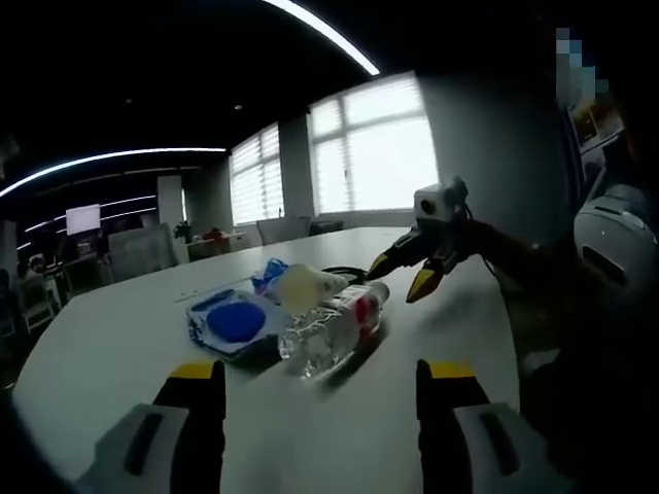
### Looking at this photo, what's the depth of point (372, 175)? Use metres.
roughly 2.53 m

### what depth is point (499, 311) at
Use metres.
roughly 0.24 m

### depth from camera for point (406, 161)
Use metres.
roughly 2.21 m

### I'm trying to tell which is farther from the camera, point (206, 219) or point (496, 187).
point (206, 219)

